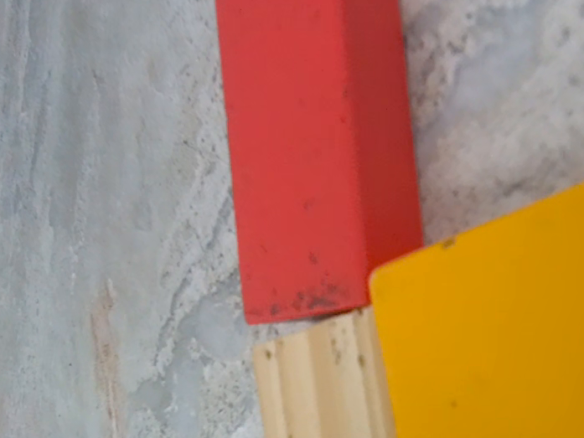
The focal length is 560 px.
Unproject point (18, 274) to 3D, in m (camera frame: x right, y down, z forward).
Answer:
(-0.108, 0.023, 0.244)

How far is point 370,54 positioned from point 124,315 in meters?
0.11

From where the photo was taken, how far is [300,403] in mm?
84

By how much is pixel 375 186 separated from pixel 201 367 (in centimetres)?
7.4

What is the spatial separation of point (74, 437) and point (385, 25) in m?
0.17

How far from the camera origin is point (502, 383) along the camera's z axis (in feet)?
0.19

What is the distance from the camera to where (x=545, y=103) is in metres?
0.07

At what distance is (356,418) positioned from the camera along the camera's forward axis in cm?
7.4

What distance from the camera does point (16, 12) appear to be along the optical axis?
24.7 centimetres

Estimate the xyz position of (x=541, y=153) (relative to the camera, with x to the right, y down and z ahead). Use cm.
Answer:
(3.3, -0.8, 7.2)

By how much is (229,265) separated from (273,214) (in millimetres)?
39

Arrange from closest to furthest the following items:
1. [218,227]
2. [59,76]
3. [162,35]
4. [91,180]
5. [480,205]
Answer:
[480,205]
[218,227]
[162,35]
[91,180]
[59,76]

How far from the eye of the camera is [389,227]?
0.08 m

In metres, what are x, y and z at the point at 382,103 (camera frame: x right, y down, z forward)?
(0.013, -0.015, 0.083)

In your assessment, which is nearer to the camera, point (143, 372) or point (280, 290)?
point (280, 290)

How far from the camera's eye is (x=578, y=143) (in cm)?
6.8

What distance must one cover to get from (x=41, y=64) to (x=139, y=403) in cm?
12.5

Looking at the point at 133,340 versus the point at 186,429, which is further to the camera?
the point at 133,340

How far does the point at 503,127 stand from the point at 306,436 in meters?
0.05

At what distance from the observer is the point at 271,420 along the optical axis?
8.9 cm

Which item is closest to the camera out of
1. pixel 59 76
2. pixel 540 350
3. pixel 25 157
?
pixel 540 350

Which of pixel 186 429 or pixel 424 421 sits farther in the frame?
pixel 186 429

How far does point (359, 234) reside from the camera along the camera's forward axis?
0.08 m
